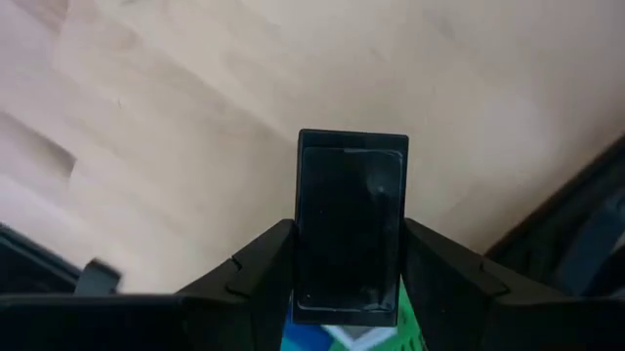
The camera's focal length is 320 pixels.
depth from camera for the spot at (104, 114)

19.5 cm, roughly.

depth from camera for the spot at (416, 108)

17.1 cm, roughly.

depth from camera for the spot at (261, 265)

7.0 cm, roughly.

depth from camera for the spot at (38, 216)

23.4 cm, roughly.

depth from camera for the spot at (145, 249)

23.2 cm, roughly.

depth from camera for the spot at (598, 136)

16.3 cm, roughly.

